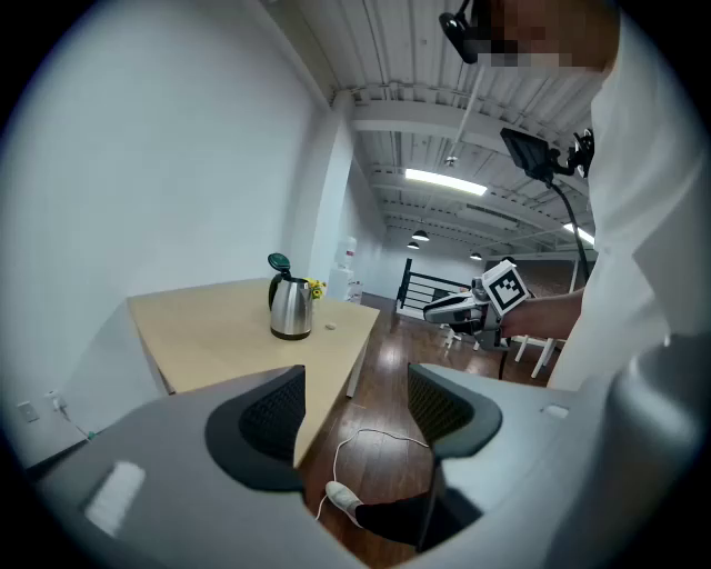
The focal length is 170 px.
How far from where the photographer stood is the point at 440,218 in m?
4.333

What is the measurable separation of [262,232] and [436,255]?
184.62 inches

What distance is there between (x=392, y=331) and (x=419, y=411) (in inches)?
111.60

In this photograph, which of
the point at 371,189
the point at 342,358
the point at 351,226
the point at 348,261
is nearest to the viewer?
the point at 342,358

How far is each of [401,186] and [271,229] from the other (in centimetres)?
300.8

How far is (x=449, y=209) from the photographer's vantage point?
404.2 cm

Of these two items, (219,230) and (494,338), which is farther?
(219,230)

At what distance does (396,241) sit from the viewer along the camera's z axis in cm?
487.0

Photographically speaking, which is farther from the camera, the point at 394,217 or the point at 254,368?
the point at 394,217

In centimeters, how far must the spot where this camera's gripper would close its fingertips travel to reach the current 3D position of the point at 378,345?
225.4

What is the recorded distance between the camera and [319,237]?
164.6 cm

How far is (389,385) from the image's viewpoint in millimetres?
1429

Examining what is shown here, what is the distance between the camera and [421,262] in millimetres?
4773

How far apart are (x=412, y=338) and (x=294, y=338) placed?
2435mm

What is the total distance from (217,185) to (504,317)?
137.4cm

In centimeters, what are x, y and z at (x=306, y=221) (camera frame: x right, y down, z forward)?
(-48.0, -60.0, 155.2)

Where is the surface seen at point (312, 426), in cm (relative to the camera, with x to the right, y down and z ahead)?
(-8.3, 28.3, 26.6)

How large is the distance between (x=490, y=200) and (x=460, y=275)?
7.464ft

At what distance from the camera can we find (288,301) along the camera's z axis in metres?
0.546

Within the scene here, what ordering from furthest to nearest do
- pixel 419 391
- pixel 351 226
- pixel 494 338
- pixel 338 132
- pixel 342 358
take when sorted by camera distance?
pixel 351 226 → pixel 338 132 → pixel 342 358 → pixel 494 338 → pixel 419 391

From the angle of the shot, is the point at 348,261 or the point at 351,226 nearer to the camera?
the point at 348,261

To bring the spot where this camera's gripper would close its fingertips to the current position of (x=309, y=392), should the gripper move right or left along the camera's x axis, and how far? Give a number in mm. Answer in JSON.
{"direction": "left", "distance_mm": 117}

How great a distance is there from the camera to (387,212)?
4728 millimetres

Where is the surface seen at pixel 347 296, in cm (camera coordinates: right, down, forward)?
(-11.4, 19.0, 239.3)

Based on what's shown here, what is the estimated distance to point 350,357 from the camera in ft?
1.761

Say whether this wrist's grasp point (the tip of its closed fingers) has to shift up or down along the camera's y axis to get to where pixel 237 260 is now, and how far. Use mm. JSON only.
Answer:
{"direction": "up", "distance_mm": 215}

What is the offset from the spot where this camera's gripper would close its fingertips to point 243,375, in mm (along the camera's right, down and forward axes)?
(-286, 178, 234)
